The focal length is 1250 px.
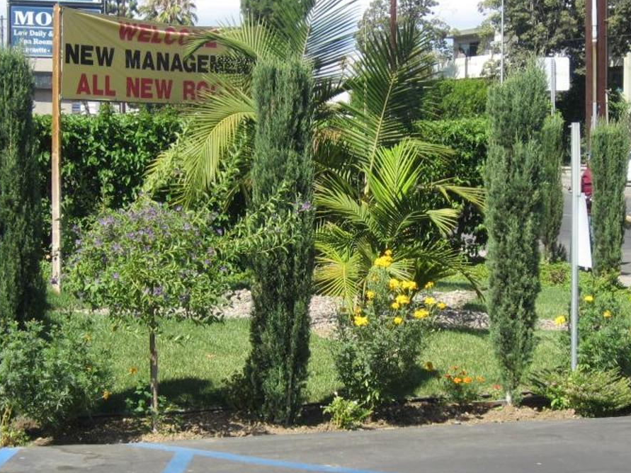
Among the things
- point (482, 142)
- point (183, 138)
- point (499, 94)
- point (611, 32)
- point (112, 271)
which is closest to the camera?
point (112, 271)

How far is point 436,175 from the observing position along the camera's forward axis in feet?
42.6

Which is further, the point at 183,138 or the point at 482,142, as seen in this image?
the point at 482,142

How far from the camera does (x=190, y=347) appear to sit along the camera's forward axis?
12.4 metres

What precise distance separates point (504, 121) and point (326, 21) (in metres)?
2.52

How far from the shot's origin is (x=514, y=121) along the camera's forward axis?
11.0 meters

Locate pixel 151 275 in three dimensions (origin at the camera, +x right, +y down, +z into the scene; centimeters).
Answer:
(-122, 30, 933)

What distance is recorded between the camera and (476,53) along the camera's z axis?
70505 mm

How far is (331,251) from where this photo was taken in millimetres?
12403

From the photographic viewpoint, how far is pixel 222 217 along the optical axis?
410 inches

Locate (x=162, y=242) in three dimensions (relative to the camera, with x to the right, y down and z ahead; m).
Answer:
(-1.15, 0.05, 9.44)

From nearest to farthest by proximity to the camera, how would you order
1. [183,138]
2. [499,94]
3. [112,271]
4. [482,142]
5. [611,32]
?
[112,271] → [499,94] → [183,138] → [482,142] → [611,32]

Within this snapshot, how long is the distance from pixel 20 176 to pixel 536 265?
458 centimetres

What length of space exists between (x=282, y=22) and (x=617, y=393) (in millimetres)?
4944

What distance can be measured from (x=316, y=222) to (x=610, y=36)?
38.7 meters

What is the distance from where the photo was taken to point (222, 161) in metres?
12.6

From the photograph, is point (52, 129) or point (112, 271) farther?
point (52, 129)

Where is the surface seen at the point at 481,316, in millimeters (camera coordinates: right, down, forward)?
(1984, 964, 14887)

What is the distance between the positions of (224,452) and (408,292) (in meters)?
2.57

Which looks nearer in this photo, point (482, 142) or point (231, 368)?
point (231, 368)

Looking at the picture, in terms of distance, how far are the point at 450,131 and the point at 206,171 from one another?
19.9 feet

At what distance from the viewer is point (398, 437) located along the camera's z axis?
32.5 ft

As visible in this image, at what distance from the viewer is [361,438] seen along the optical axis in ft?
32.4
